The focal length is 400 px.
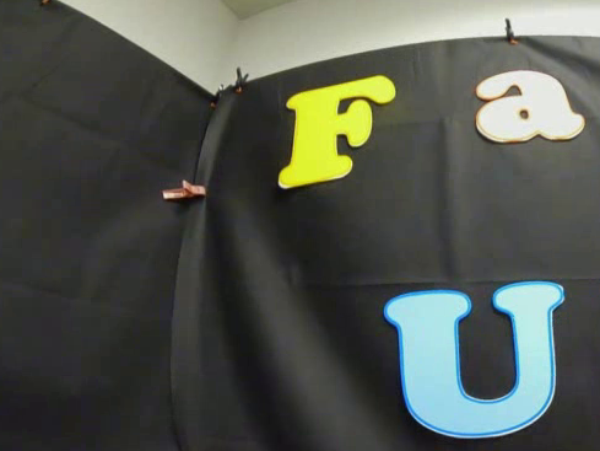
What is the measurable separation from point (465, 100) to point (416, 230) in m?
0.377

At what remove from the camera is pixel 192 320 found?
887 millimetres

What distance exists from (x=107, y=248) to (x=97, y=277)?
0.073 m

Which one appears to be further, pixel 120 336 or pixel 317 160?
pixel 317 160

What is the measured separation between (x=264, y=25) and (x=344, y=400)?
1.734m

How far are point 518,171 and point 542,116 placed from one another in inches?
6.93

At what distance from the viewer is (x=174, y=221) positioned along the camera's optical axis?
3.241 ft

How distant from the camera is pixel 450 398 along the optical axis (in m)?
0.577

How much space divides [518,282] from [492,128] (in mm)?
383

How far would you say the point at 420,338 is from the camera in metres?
0.642

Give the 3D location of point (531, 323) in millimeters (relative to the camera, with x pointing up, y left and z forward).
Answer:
(-186, -395, 567)

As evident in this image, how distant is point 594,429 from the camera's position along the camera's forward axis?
435 mm

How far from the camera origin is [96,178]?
0.799 m

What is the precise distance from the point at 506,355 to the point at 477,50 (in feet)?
2.740

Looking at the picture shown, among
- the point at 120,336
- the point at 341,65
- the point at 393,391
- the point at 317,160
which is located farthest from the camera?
the point at 341,65

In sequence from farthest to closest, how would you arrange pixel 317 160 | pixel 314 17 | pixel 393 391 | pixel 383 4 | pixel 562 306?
pixel 314 17 > pixel 383 4 > pixel 317 160 > pixel 393 391 > pixel 562 306

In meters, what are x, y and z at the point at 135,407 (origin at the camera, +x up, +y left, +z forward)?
(-0.415, 0.393, 0.729)

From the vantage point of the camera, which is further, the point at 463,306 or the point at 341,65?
the point at 341,65

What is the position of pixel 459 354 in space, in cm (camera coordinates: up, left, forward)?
(-25.4, -27.2, 60.4)

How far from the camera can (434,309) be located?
652 mm

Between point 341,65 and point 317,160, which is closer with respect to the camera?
point 317,160

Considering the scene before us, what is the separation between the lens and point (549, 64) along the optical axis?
74.9 centimetres

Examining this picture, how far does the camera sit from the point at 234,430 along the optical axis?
0.747 meters
